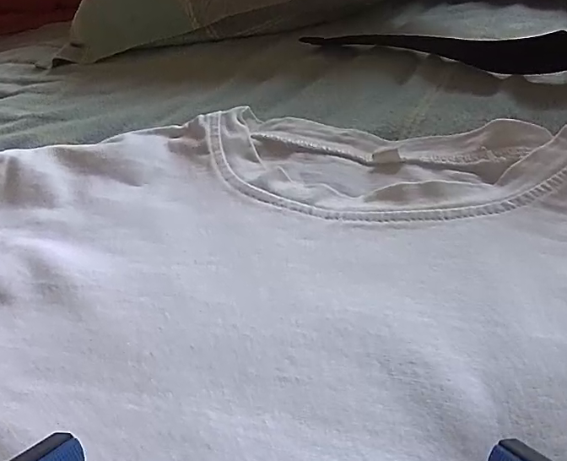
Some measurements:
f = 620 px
depth order pixel (x=407, y=311) vs pixel (x=526, y=181) - farther - Pixel (x=526, y=181).
pixel (x=226, y=25) observed depth - 51 cm.
closer one (pixel (x=277, y=432), pixel (x=60, y=331)) - Pixel (x=277, y=432).
pixel (x=526, y=181) ↔ pixel (x=459, y=255) distance - 6 cm.
pixel (x=321, y=457) depth value - 15 cm.
